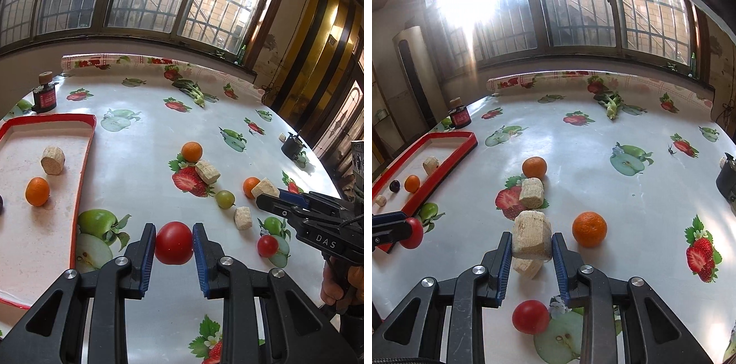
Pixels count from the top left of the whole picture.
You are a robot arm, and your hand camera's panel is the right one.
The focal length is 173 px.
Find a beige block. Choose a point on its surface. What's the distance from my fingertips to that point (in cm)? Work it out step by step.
Where the fingertips would meet: at (532, 240), depth ≈ 12.9 cm
Beige block: at (533, 238), depth ≈ 10.8 cm
Forward = object depth − fingertip depth = 10.8 − 12.9 = -2.1 cm
Right of the fingertips ≈ 0.0 cm
Down from the fingertips ≈ -0.7 cm
Straight-line distance = √(forward² + right² + down²) = √((-2.1)² + 0.0² + (-0.7)²) = 2.2 cm
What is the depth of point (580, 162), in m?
0.264
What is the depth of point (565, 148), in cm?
29.4
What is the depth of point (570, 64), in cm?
102.4
